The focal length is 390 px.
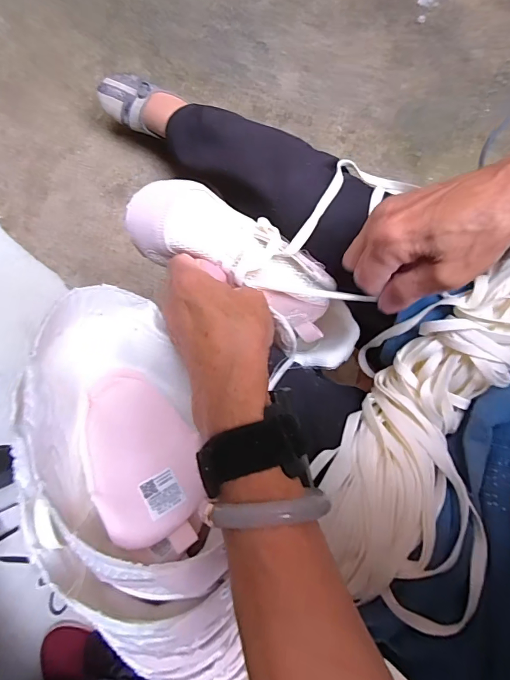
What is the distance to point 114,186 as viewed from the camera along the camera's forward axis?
65.5 centimetres

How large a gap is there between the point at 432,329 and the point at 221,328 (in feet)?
0.59

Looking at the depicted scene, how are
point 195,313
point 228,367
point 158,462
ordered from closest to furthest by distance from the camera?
point 228,367
point 195,313
point 158,462

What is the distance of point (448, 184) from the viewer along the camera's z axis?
9.64 inches

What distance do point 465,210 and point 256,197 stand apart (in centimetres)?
19.9

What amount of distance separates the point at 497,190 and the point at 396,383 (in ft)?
0.56

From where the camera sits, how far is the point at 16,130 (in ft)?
2.11

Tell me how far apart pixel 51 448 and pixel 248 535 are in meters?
0.14

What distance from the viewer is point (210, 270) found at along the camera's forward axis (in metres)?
0.31

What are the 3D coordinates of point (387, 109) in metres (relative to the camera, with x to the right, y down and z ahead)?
(0.250, -0.442, 0.716)

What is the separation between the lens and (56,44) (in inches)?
25.39

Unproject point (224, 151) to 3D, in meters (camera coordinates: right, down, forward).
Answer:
(-0.037, -0.224, 0.435)

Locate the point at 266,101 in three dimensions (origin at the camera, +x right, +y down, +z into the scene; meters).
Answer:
(0.021, -0.454, 0.690)

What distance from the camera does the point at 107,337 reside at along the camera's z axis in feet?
0.99

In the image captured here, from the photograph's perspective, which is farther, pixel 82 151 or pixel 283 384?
pixel 82 151

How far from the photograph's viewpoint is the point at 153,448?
0.30 meters

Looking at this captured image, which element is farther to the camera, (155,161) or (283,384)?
(155,161)

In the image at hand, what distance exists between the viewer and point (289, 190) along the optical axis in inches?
13.74

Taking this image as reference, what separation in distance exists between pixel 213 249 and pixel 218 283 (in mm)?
57

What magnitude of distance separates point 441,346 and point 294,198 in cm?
17.1

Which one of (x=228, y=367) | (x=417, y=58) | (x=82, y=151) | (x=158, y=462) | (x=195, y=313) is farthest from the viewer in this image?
(x=417, y=58)

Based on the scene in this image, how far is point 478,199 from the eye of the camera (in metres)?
0.23

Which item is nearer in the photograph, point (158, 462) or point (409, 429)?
point (158, 462)
